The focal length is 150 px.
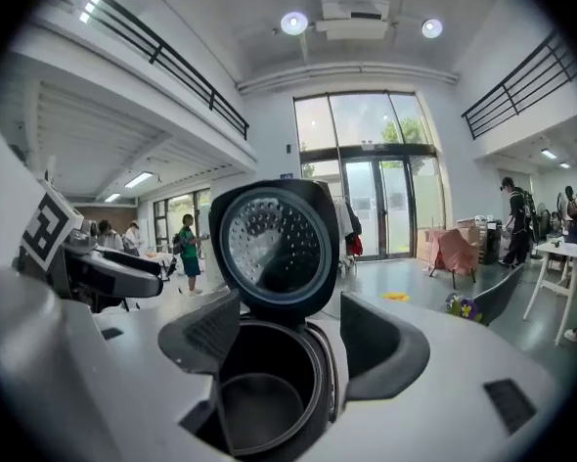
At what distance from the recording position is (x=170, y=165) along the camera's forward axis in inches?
106.03

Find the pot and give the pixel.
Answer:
(259, 405)

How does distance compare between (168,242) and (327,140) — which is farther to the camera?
(168,242)

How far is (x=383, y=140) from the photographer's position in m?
2.788

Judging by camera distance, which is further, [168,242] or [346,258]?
[168,242]

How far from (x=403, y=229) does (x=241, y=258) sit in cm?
376.8

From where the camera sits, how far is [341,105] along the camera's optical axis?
290.4 cm

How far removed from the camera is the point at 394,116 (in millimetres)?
2638

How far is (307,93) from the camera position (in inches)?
116.20

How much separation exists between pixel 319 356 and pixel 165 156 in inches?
142.13

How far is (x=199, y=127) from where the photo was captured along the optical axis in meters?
1.578

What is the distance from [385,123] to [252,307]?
4433mm

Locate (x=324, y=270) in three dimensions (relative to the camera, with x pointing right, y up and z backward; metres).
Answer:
(0.060, -0.067, -0.244)

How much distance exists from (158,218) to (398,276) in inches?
289.44

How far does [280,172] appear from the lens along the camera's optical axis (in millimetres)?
3180

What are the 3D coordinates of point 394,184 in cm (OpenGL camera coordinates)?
(242.9, 103.5, -286.2)

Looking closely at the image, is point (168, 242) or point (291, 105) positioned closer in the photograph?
point (291, 105)

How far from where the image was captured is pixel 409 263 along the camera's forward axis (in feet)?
8.557
